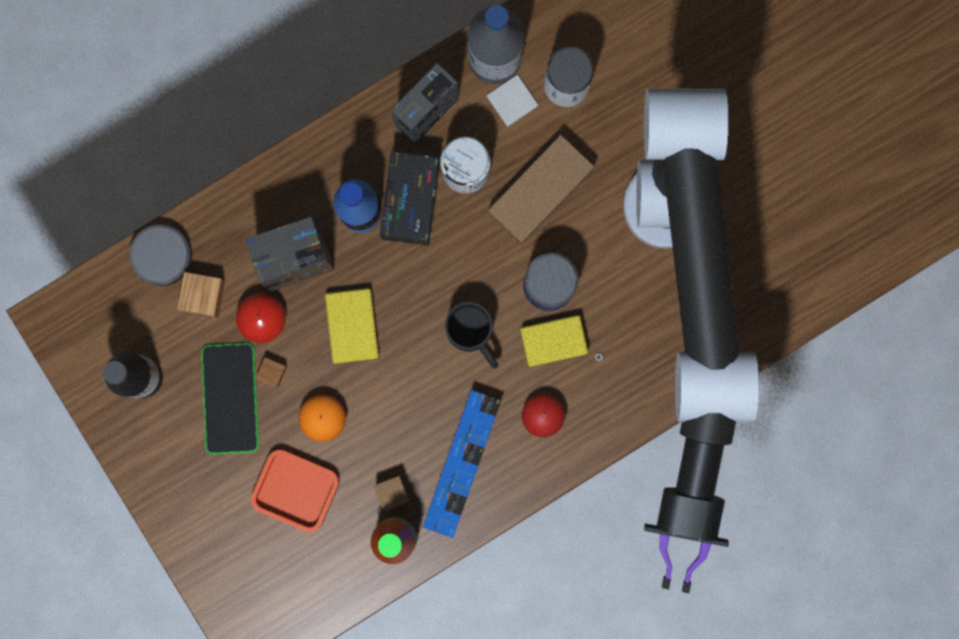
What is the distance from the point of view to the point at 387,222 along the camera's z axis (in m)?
2.966

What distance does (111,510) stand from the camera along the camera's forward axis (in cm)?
365.1

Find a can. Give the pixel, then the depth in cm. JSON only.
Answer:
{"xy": [568, 76], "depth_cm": 292.8}

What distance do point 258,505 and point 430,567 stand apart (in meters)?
0.258

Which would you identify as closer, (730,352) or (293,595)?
(730,352)

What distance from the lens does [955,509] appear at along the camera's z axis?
3.653 meters

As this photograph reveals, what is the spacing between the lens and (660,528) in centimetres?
281.3

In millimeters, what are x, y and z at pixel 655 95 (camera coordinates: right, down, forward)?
(225, -286, 2719)

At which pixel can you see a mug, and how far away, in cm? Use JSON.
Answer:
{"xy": [471, 329], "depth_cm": 302.7}

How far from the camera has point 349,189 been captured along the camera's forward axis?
281.0 cm

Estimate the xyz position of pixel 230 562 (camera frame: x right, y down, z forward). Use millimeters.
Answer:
(-352, 344, 3013)

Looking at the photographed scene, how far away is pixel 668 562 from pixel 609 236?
1.618 feet

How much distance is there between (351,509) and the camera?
3018 millimetres

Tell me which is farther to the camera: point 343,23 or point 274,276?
point 343,23

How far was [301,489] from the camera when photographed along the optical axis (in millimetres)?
3016

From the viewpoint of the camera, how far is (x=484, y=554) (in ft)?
11.968

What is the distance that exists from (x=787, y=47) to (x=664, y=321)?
0.432m

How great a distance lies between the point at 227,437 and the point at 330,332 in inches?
8.21

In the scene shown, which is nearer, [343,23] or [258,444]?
[258,444]
